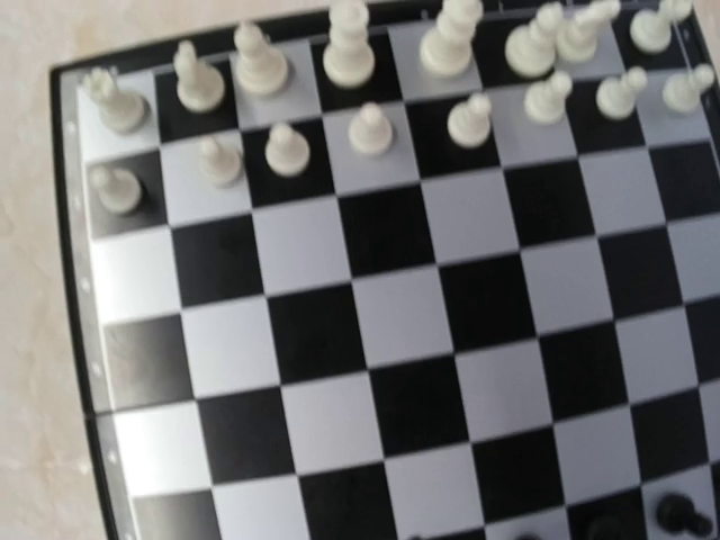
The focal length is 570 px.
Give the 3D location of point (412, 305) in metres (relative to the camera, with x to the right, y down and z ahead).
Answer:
(0.021, 0.013, 0.205)

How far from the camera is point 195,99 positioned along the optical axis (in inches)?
8.09

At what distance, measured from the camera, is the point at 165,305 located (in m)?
0.20

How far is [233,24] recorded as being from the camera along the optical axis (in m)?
0.22

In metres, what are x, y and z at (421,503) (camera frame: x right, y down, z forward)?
(0.024, 0.084, 0.197)

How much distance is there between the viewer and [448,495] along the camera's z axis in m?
0.20

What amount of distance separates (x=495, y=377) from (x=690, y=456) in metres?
0.09

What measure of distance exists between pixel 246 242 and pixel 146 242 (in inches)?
1.51

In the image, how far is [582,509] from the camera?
0.20m

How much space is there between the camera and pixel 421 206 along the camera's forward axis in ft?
0.69

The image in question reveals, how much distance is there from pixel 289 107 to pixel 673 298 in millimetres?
166

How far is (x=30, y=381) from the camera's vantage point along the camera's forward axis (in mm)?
216

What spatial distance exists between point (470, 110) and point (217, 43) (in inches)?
4.08

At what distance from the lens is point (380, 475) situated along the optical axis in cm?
19.8

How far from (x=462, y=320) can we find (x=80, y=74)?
181 mm

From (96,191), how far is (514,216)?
0.16 metres

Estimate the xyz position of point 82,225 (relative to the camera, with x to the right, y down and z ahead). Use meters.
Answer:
(-0.104, -0.017, 0.208)

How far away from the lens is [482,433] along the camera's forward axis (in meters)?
0.20
